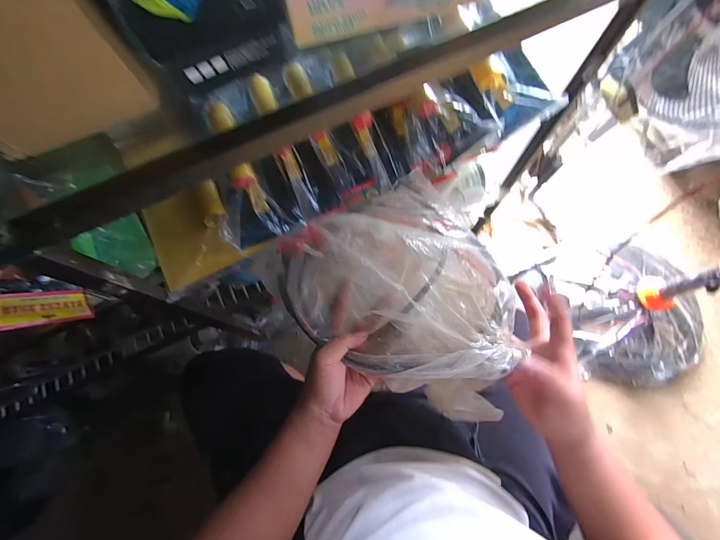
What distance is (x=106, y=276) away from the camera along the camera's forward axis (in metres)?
0.389

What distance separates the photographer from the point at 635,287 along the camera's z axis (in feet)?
3.418

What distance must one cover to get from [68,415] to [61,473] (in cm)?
32.0

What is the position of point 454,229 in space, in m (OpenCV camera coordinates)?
(0.136, -0.059, 0.472)

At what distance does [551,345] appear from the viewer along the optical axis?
1.228 feet

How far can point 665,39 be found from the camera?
22.53 inches

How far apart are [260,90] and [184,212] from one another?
23.8 cm

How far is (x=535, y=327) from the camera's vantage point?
16.17 inches

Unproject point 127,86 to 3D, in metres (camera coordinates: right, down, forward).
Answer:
(-0.204, -0.160, 0.288)

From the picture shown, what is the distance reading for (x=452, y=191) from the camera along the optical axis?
752mm

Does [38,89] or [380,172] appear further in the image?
[380,172]

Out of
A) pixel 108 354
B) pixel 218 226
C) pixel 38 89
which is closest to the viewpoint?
pixel 38 89

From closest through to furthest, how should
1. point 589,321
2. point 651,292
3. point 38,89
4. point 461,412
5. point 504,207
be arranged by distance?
point 38,89 → point 461,412 → point 651,292 → point 589,321 → point 504,207

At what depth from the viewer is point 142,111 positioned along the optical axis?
0.309 meters

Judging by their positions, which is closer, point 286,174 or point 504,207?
point 286,174

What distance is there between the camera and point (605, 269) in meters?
1.077

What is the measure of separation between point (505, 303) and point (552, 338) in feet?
0.207

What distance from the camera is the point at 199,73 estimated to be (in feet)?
0.998

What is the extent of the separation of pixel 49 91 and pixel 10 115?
0.121 feet

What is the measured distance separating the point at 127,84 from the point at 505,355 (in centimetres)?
45.0

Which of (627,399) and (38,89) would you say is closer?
(38,89)

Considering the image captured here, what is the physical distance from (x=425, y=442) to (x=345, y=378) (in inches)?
8.07

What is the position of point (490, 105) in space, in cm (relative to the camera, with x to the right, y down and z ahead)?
(19.8, -24.9, 50.0)
